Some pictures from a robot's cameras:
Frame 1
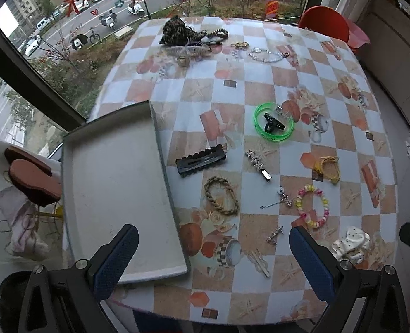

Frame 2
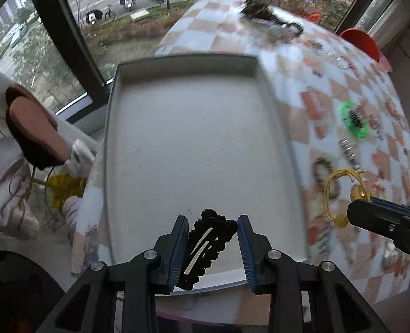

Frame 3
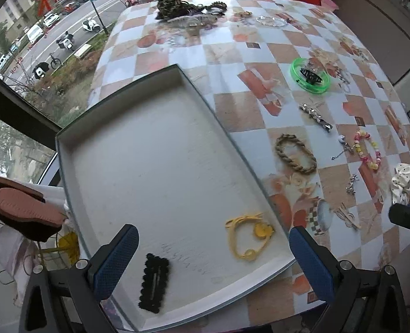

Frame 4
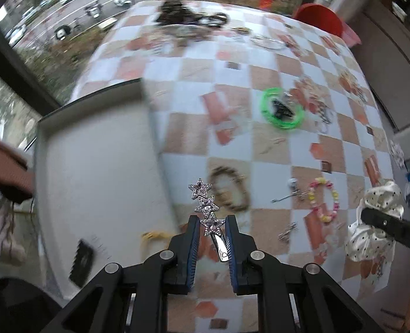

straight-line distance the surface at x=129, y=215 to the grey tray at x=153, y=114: 15 centimetres
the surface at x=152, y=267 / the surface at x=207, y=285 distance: 18 centimetres
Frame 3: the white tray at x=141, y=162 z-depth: 22 centimetres
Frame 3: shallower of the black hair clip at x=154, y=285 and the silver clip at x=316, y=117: The black hair clip
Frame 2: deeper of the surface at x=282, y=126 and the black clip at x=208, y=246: The surface at x=282, y=126
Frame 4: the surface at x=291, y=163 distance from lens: 25 centimetres
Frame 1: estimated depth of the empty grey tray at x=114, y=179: 29 centimetres
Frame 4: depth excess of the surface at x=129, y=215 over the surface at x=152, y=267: 15 centimetres
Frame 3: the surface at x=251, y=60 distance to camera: 27 centimetres
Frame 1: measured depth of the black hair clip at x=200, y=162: 29 centimetres
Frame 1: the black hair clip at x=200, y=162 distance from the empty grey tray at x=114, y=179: 16 centimetres
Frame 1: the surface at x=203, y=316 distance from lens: 22 centimetres
